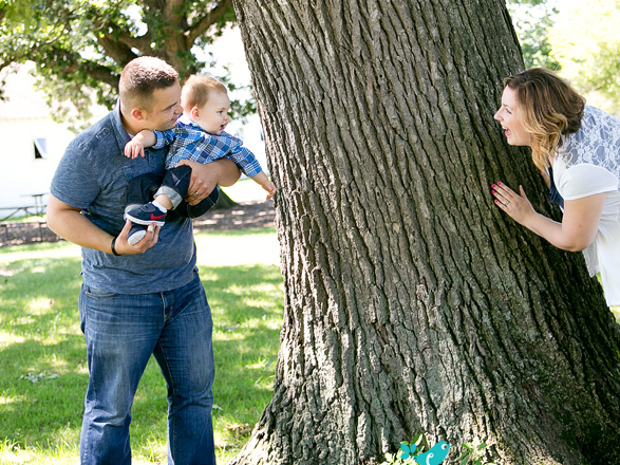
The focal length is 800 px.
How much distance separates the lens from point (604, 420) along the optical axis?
3.38 metres

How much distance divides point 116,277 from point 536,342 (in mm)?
1796

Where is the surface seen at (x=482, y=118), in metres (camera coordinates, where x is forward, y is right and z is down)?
(3.43, 0.74, -0.49)

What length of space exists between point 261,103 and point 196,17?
14936mm

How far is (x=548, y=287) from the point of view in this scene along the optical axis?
345cm

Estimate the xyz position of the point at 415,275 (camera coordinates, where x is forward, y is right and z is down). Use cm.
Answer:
(341, 46, 18)

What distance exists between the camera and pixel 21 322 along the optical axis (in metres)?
8.56

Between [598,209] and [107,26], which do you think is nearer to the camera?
[598,209]

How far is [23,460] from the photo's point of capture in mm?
4556

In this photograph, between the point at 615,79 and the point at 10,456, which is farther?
the point at 615,79

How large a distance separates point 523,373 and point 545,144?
995 mm

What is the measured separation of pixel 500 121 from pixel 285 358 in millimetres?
1513

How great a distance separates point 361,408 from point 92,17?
12402mm

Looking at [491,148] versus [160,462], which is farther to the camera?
[160,462]

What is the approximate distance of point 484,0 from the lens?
11.6ft

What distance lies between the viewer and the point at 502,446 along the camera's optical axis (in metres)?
3.25

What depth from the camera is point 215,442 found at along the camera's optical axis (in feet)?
15.4

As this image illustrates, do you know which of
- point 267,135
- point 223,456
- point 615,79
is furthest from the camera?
point 615,79

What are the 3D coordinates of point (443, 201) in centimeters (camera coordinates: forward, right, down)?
(339, 57, -13)

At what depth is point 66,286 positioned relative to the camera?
10819 millimetres

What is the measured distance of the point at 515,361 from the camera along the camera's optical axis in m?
3.36

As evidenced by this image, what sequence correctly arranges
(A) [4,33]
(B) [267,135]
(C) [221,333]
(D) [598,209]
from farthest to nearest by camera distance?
(A) [4,33] > (C) [221,333] > (B) [267,135] > (D) [598,209]

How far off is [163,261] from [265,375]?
282cm
